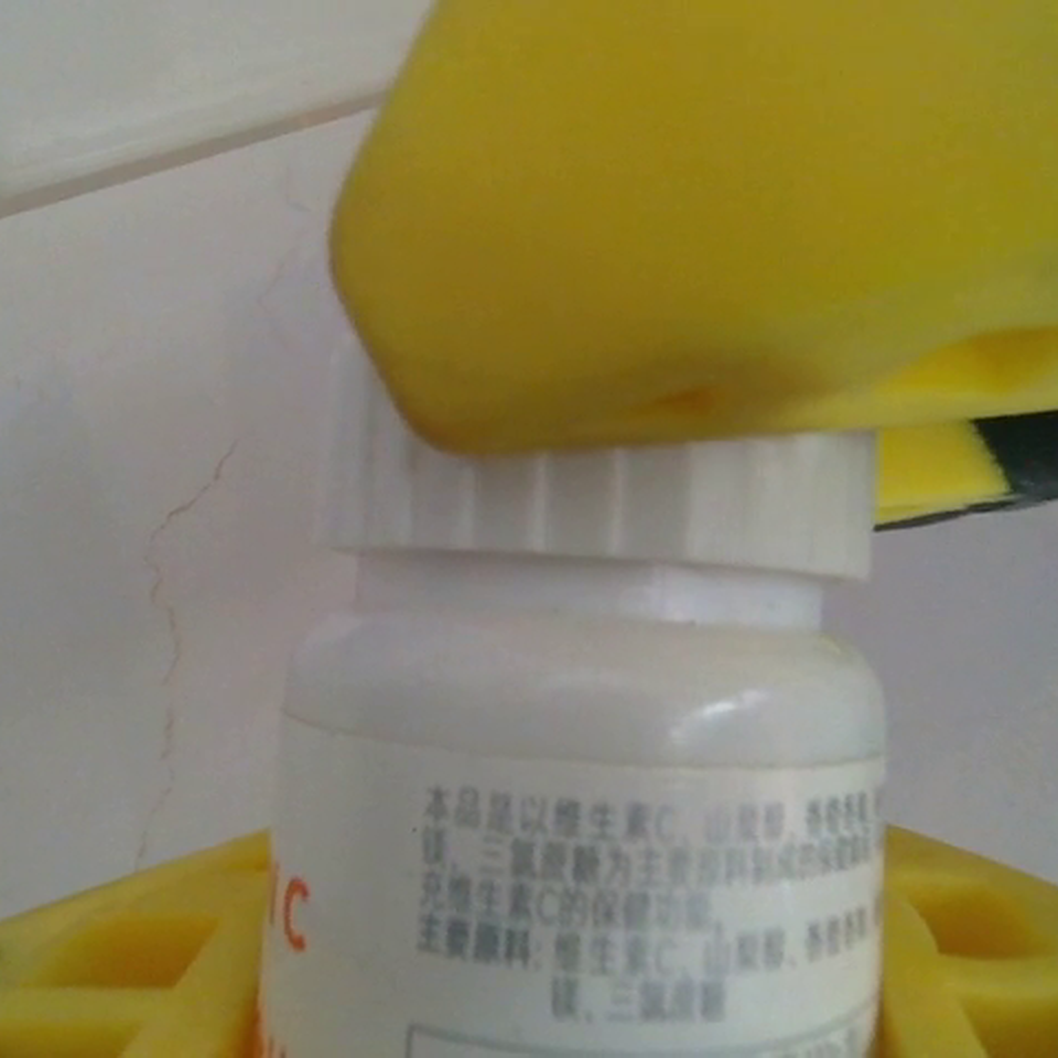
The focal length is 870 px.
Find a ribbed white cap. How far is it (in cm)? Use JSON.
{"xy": [783, 505], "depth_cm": 5.8}
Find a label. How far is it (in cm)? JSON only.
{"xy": [474, 904], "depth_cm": 5.1}
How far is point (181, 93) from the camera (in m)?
0.539
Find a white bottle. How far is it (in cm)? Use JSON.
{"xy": [578, 827], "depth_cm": 5.1}
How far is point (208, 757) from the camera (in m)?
0.285
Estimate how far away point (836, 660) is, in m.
0.061
